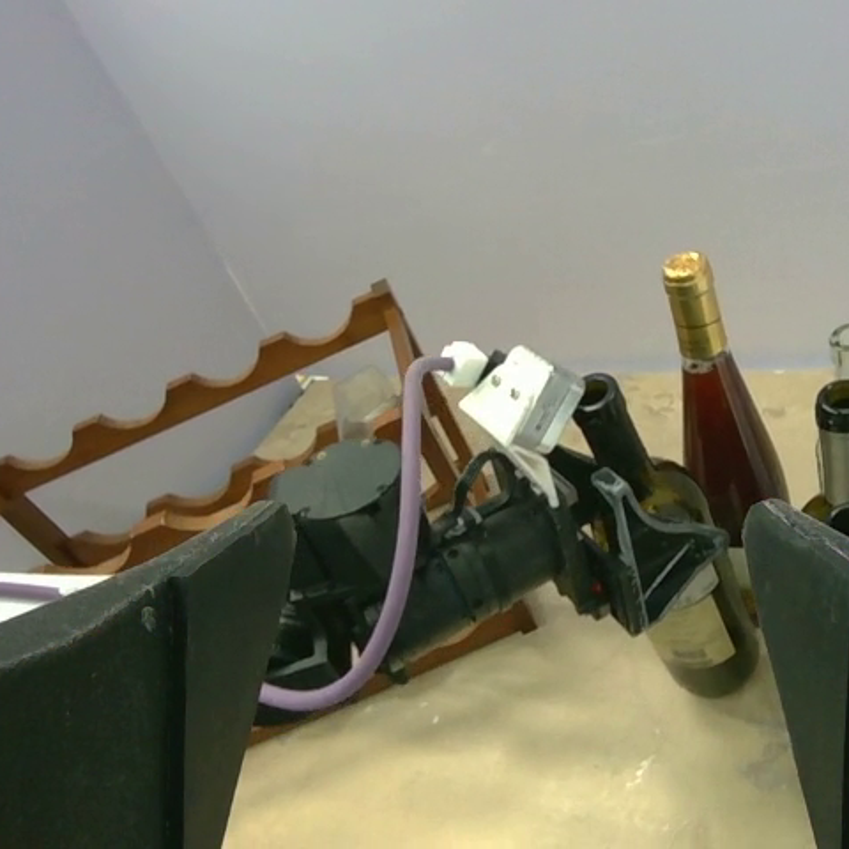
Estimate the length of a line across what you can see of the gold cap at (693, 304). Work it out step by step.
Actual size ≈ 6.6 cm
Edges: (682, 254), (705, 358)
Size in pixels = √((705 - 682)² + (358 - 254)²) = 107 px
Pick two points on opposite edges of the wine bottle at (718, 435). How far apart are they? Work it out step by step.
Actual size ≈ 5.5 cm
Edges: (683, 448), (762, 420)
Size in pixels = √((762 - 683)² + (448 - 420)²) = 84 px
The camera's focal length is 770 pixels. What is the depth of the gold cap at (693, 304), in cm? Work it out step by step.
Distance = focal length · actual size / size in pixels = 770 · 6.6 / 107 = 47.5 cm
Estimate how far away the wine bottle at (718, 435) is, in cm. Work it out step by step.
Distance = focal length · actual size / size in pixels = 770 · 5.5 / 84 = 50.4 cm
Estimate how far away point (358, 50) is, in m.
0.789
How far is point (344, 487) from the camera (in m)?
0.349
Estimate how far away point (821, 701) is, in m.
0.113
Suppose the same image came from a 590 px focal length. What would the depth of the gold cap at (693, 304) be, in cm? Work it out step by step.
Distance = focal length · actual size / size in pixels = 590 · 6.6 / 107 = 36.4 cm
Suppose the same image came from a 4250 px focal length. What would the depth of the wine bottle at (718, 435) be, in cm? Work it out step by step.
Distance = focal length · actual size / size in pixels = 4250 · 5.5 / 84 = 278.3 cm
